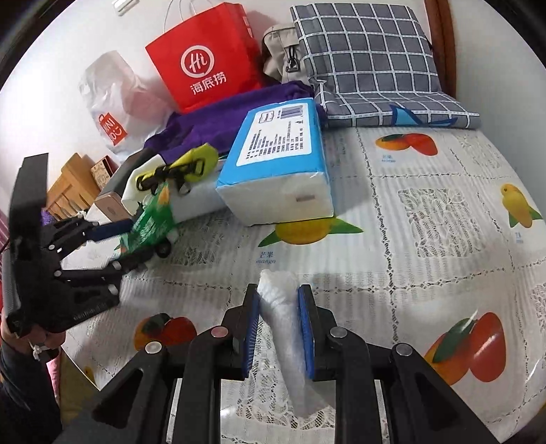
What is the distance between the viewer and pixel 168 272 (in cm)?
20.4

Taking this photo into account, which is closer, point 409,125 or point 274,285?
point 274,285

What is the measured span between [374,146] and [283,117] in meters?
0.115

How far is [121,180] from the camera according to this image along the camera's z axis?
0.276m

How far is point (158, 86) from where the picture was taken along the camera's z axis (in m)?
0.522

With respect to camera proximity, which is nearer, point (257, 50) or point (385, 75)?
point (385, 75)

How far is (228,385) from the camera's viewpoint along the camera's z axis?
0.119 metres

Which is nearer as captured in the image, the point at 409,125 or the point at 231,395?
the point at 231,395

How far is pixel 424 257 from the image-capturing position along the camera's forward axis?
0.135 m

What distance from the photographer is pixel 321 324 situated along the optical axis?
79 mm

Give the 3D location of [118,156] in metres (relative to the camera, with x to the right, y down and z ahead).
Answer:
(-0.489, -0.216, 0.541)

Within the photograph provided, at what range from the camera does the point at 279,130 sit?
198 mm

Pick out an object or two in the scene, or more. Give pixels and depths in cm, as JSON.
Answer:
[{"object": "fruit-printed cloth", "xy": [433, 221], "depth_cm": 15.1}, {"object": "white crumpled wad", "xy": [284, 334], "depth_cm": 9.3}]

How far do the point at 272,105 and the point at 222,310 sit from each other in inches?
9.36

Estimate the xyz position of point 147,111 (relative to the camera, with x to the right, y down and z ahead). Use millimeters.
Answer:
(-328, -294, 446)

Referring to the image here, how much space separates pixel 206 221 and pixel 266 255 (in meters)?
0.092

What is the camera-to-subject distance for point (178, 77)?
0.410 m

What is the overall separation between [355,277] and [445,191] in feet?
0.438
